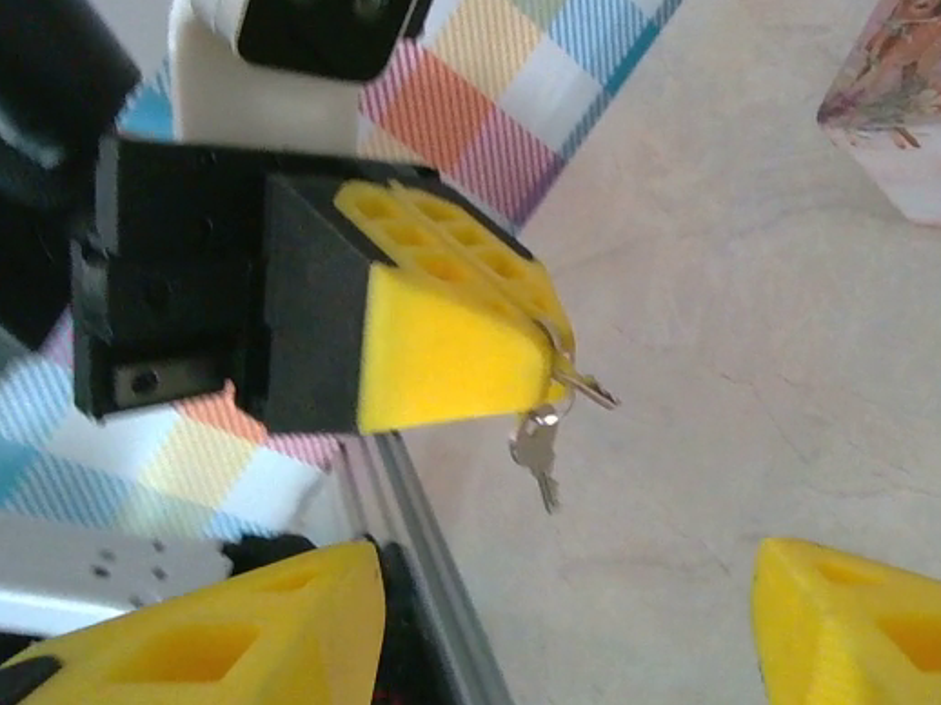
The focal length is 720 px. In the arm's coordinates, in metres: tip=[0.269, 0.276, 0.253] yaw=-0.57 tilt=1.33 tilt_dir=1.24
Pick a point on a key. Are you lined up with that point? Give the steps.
Key: at (531, 446)
Spot straight below the gripper: below the image
Offset right in the image ≈ -0.031 m
Offset up in the image ≈ 0.045 m
Image right, in the arm's axes = (cos(yaw), sin(yaw)) = (cos(-0.57), sin(-0.57)) = (0.842, -0.540)
Image up, in the arm's axes = (-sin(yaw), cos(yaw)) = (0.540, 0.842)
Move = offset right × image right + offset up × image up = -0.031 × (0.842, -0.540) + 0.045 × (0.540, 0.842) = (-0.002, 0.055) m
Goal = tip + move = (0.269, 0.276) + (-0.002, 0.055) = (0.267, 0.331) m
Distance to move = √((-0.002)² + 0.055²) = 0.055 m
Lined up (within 0.02 m)? 0.055 ≥ 0.02, so no
